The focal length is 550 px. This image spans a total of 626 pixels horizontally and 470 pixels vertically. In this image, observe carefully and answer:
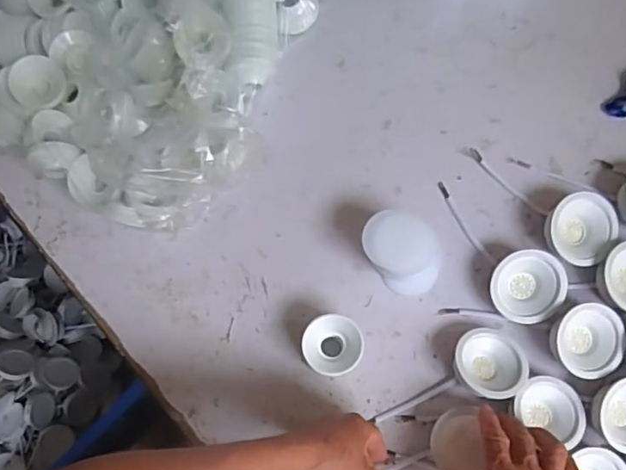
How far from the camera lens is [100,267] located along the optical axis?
605mm

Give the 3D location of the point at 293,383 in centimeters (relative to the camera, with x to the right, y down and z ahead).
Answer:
(-2.2, 15.9, 56.4)

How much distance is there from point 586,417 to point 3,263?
48.90 inches

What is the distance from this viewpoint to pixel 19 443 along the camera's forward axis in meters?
1.00

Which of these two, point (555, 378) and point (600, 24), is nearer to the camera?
point (555, 378)

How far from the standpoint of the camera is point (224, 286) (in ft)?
1.96

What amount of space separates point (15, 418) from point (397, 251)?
899 millimetres

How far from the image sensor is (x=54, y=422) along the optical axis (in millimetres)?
1041

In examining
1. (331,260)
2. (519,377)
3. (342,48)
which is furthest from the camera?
(342,48)

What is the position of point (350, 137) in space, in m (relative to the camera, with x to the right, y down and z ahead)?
(0.038, -0.103, 0.654)

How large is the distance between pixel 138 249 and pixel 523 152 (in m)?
0.43

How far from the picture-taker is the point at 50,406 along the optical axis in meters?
1.05

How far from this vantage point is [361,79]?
67.1 cm

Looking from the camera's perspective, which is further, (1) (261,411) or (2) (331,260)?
(2) (331,260)

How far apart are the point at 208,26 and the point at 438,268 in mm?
348

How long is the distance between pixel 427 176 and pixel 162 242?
301 millimetres

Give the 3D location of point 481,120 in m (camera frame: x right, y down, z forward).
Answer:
(0.181, -0.118, 0.654)

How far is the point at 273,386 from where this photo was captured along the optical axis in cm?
56.4

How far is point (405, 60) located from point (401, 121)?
7.1cm

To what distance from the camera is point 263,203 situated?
0.63 m

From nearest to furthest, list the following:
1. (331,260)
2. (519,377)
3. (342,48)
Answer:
(519,377), (331,260), (342,48)

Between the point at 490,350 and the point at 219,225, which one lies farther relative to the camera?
the point at 219,225

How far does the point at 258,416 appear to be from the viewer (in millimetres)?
552
